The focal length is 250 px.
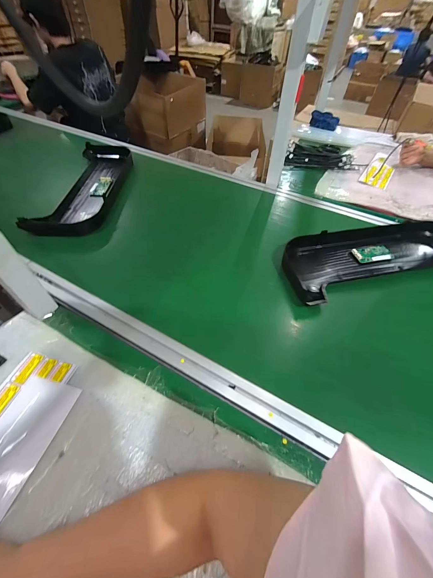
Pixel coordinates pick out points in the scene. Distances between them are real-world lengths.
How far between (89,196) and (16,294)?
0.45 metres

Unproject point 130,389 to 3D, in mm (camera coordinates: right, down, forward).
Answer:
(-136, 159, 404)

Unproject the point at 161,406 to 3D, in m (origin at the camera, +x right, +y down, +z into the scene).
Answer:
(-0.083, 0.178, 0.389)

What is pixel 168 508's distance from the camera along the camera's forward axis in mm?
271

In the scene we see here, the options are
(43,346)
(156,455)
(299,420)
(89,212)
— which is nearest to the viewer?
(156,455)

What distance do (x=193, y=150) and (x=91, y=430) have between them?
5.516 ft

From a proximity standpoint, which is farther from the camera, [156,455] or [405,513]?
[156,455]

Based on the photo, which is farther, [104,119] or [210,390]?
[104,119]

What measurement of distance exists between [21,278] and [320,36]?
31.77 inches

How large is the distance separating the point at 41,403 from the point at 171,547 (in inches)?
10.33

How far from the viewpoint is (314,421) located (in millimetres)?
398

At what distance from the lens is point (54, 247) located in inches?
26.25

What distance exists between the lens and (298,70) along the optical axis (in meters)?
0.60

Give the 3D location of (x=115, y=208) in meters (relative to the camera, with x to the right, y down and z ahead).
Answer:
(-0.299, -0.241, 0.729)

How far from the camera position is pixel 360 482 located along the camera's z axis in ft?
0.39

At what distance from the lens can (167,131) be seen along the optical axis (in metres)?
1.76

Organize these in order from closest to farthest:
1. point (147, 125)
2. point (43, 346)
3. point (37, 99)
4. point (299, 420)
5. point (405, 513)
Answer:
point (405, 513), point (299, 420), point (43, 346), point (37, 99), point (147, 125)

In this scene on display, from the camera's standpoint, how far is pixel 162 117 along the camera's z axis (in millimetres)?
1728

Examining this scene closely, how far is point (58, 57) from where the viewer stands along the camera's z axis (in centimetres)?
128.5

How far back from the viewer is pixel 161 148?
188.7cm

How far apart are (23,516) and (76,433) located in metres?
0.09

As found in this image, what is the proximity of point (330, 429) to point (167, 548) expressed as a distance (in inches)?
10.44

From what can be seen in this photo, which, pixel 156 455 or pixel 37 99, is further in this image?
pixel 37 99
